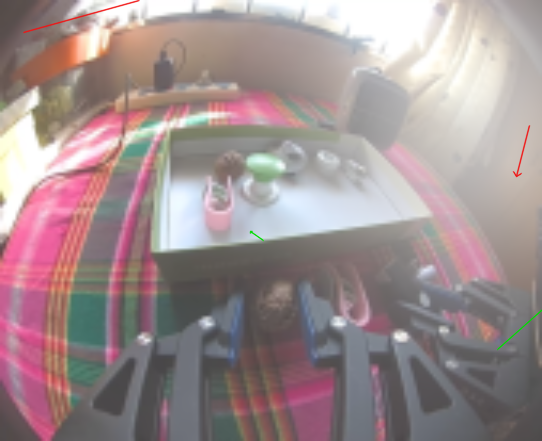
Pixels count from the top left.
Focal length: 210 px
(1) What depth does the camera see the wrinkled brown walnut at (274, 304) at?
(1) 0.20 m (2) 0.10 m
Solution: (2) 0.10 m
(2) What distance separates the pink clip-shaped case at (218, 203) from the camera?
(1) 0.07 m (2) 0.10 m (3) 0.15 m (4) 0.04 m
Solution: (3) 0.15 m
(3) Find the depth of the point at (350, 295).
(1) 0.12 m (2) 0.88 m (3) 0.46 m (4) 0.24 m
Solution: (1) 0.12 m
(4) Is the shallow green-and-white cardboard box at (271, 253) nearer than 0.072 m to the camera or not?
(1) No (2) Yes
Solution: (1) No
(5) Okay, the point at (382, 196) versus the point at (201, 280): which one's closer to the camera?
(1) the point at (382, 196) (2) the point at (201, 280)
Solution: (2) the point at (201, 280)
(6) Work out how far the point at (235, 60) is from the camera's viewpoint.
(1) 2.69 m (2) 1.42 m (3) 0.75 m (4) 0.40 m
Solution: (4) 0.40 m
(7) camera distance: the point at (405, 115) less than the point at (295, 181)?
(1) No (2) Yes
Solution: (1) No
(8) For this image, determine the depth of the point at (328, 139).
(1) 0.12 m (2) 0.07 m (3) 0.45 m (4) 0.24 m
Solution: (4) 0.24 m
